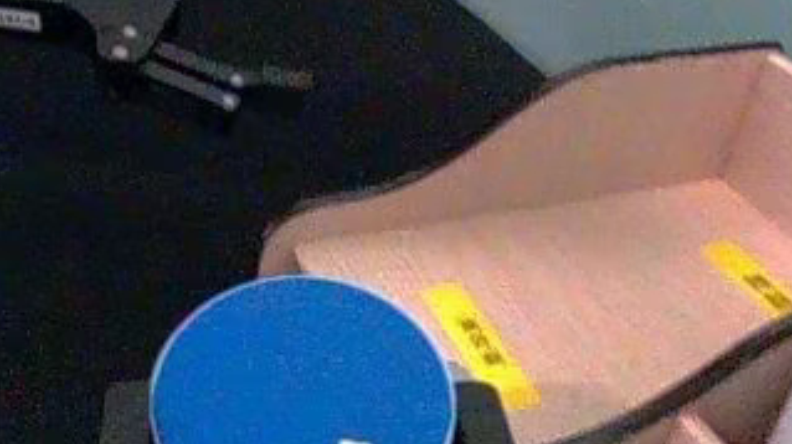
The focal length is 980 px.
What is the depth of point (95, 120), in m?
0.530
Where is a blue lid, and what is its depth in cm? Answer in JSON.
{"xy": [304, 398], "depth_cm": 14.9}
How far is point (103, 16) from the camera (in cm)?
35.3
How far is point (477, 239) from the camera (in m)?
0.325
